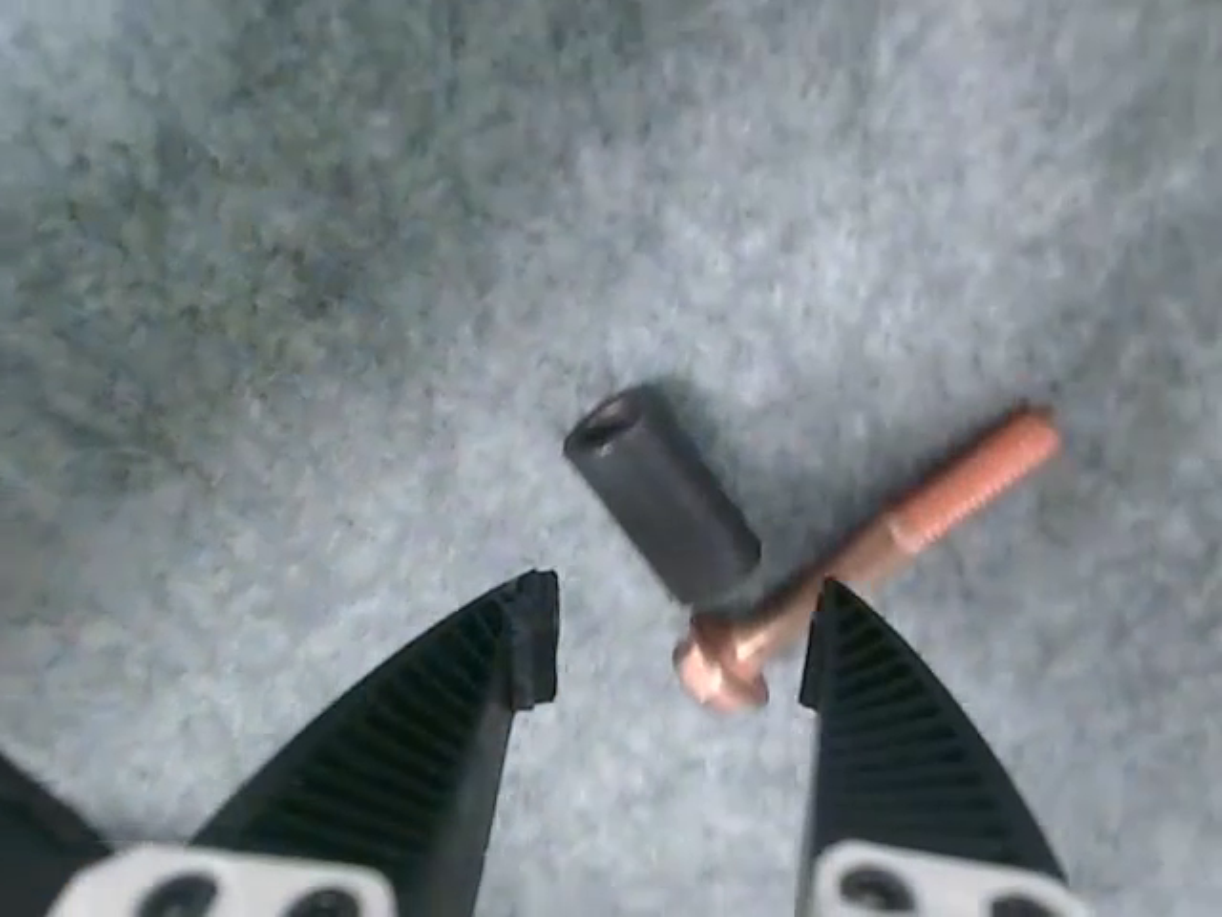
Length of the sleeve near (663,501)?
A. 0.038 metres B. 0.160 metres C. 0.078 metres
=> A
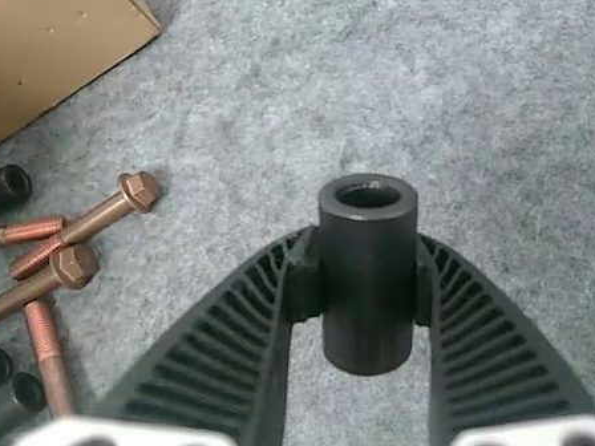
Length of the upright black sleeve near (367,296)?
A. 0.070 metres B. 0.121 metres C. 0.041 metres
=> C
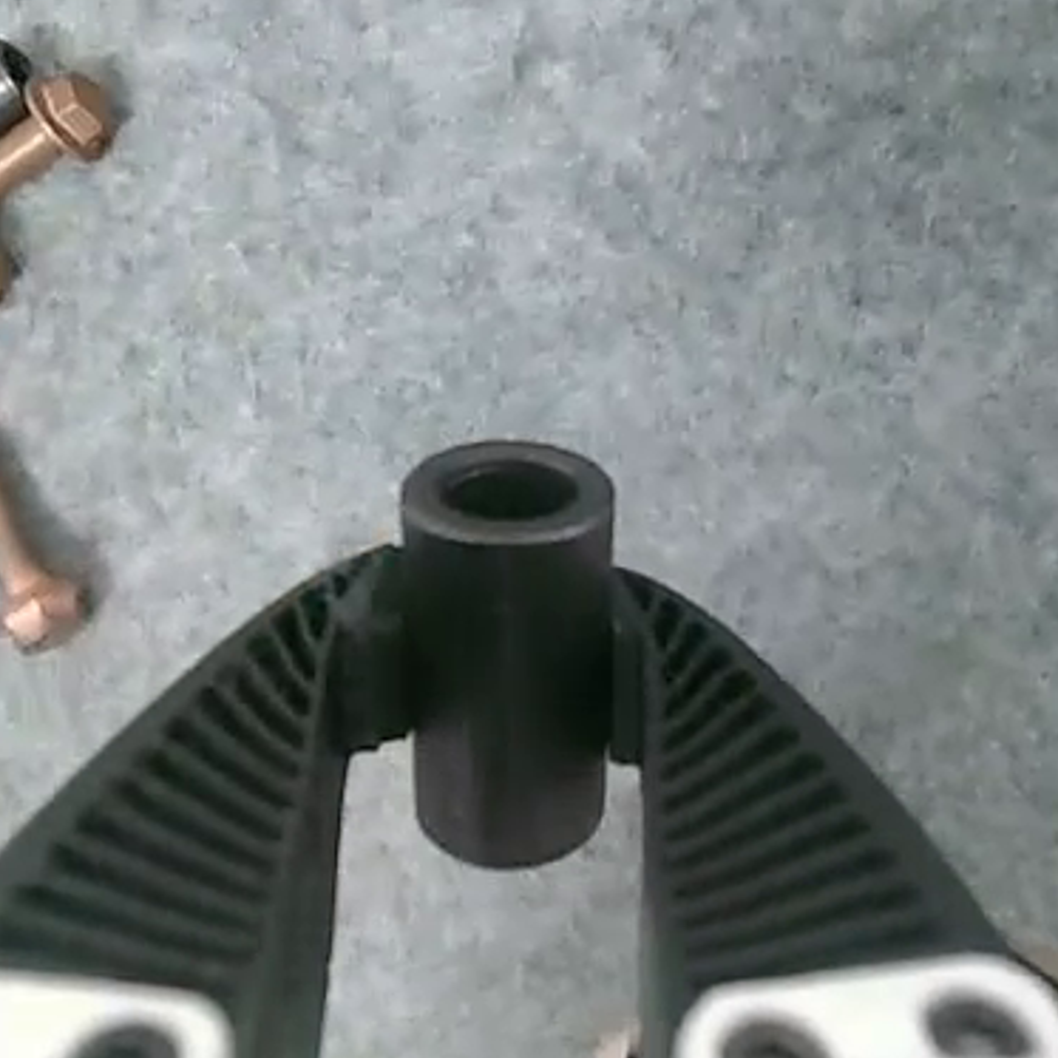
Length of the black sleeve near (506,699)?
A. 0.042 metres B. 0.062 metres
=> A
